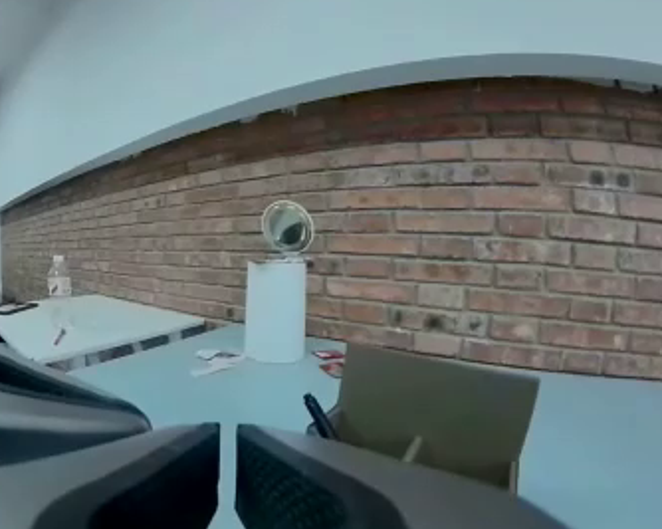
closest to lens, the surface at (437, 458) or the surface at (48, 327)	surface at (437, 458)
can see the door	Nope
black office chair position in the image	Not visible
